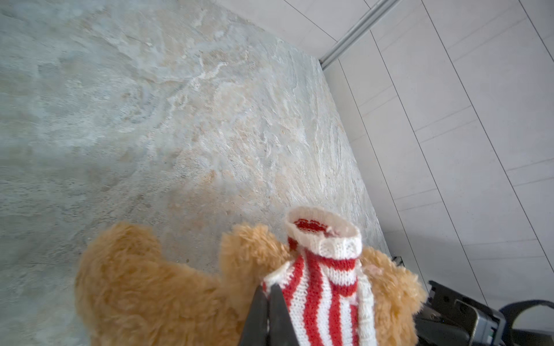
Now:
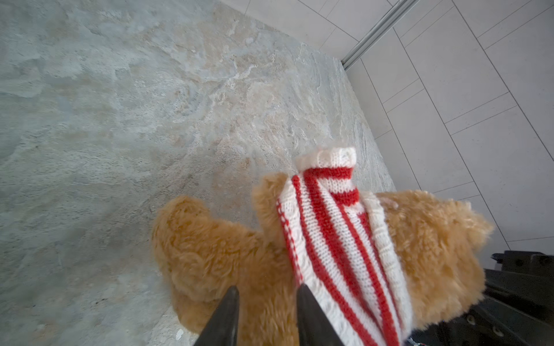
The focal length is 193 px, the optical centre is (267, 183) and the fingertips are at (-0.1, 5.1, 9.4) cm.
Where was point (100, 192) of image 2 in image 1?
[11, 227]
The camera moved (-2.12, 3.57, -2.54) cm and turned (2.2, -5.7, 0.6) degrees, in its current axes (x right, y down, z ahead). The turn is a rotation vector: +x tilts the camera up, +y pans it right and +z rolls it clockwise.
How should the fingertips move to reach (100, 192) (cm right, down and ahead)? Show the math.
Match in image 1: (11, 227)
Lens distortion: small
Corrected for the turn = (11, 227) rotated by (-2.2, 5.7, -0.6) degrees = (56, 232)
Shift in x = 56 - 100 = -44 px
Pixels from centre = 56 - 267 = -211 px
Depth = (focal length * move right - pixels from centre * move ahead) / shift = (193 * (-2.12) - (-211) * (-2.54)) / (-44) = (-409.16 - 535.94) / (-44) = -945.1 / (-44) = 21.5 cm
Right of the camera = (x - centre x) * depth / focal length = (100 - 267) * 21.5 / 193 = -18.6 cm
Down from the camera = (y - centre y) * depth / focal length = (192 - 183) * 21.5 / 193 = 1.0 cm
Offset = (right, down, depth) - fingertips = (-18.6, 1.0, 21.5) - (-0.1, 5.1, 9.4) = (-18.5, -4.1, 12.1) cm
Is that point where the fingertips would close? no
